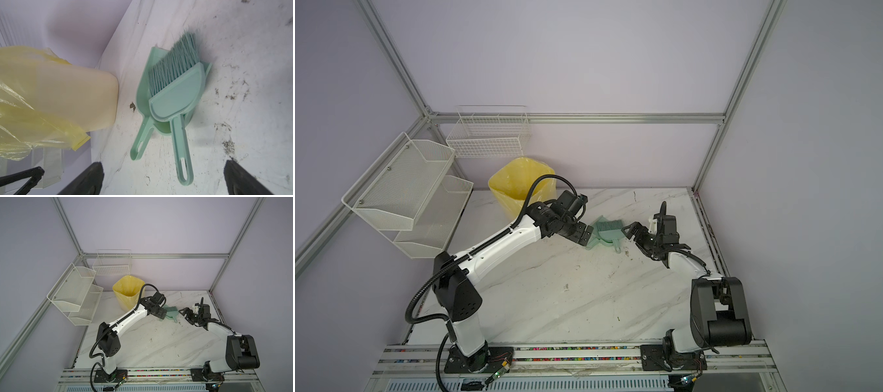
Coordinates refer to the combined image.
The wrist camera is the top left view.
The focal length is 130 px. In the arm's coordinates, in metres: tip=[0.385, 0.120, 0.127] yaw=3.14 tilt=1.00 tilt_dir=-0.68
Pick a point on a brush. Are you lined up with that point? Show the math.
Brush: pixel (177, 94)
Spot straight below the gripper: (228, 140)
Error right in the picture: about -0.064 m
Error up in the picture: about 0.060 m
Picture right, in the arm's axes = (cos(yaw), sin(yaw)) = (cos(3.14), sin(3.14)) = (-1.000, 0.002)
Picture up, in the arm's axes = (-sin(yaw), cos(yaw)) = (-0.002, -1.000)
Move = error right * picture right + error up * picture up = -0.064 * (-1.000, 0.002) + 0.060 * (-0.002, -1.000) = (0.064, -0.060) m
Target = tip + move = (0.385, 0.120) + (0.064, -0.060) = (0.449, 0.060) m
Length of the move = sqrt(0.064^2 + (-0.060)^2) = 0.088 m
Lined up (within 0.02 m)? 0.088 >= 0.02, so no
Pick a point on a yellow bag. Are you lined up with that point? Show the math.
Yellow bag: pixel (50, 94)
Spot straight below the gripper: (228, 140)
Error right in the picture: about -0.332 m
Error up in the picture: about 0.070 m
Picture right, in the arm's axes = (cos(yaw), sin(yaw)) = (cos(3.14), sin(3.14)) = (-1.000, 0.002)
Picture up, in the arm's axes = (-sin(yaw), cos(yaw)) = (-0.002, -1.000)
Move = error right * picture right + error up * picture up = -0.332 * (-1.000, 0.002) + 0.070 * (-0.002, -1.000) = (0.332, -0.071) m
Target = tip + move = (0.385, 0.120) + (0.332, -0.071) = (0.717, 0.049) m
Length of the move = sqrt(0.332^2 + (-0.071)^2) = 0.340 m
Lined up (within 0.02 m)? 0.340 >= 0.02, so no
